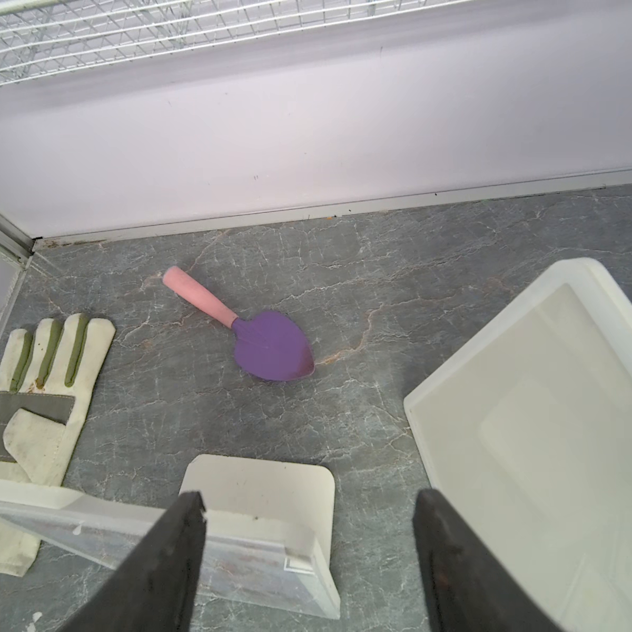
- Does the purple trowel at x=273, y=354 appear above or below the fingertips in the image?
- The purple trowel at x=273, y=354 appears above the fingertips in the image.
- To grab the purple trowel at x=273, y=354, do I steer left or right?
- The purple trowel at x=273, y=354? left.
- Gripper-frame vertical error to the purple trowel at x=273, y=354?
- You'd move 12.8 cm down.
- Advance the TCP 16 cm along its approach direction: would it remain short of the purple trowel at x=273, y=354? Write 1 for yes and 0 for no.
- 1
